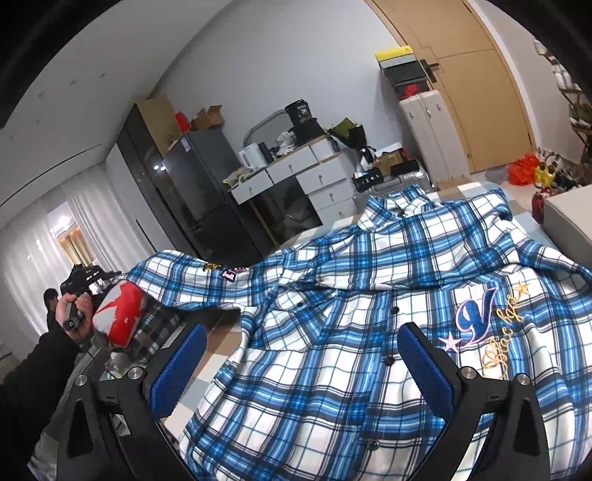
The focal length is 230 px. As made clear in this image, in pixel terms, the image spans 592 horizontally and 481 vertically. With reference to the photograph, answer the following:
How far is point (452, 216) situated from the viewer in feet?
0.997

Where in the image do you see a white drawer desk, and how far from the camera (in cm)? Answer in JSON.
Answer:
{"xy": [296, 174], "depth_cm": 157.3}

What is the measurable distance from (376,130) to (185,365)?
187.6cm

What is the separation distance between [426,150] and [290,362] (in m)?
1.376

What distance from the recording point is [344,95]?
1.442m

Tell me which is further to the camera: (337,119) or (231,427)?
(337,119)

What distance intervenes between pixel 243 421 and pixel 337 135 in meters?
1.658

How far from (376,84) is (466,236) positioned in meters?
1.693

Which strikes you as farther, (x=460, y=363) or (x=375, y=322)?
(x=375, y=322)

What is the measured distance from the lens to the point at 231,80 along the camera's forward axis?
158.1 cm

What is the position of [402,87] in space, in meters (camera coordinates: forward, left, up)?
(1.052, -0.618, 1.082)

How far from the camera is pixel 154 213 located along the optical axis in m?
2.282

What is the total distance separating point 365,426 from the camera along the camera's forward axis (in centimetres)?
15.7

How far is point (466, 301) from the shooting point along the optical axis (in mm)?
216

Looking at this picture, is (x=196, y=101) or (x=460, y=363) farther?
(x=196, y=101)

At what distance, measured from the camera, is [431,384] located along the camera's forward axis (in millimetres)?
69

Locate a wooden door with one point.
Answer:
(481, 85)

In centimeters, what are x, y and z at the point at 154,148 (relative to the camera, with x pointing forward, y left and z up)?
(177.6, 153.9, 112.3)

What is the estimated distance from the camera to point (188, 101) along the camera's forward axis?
1788 mm

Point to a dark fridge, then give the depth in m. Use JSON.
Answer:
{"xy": [207, 192], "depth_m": 1.863}
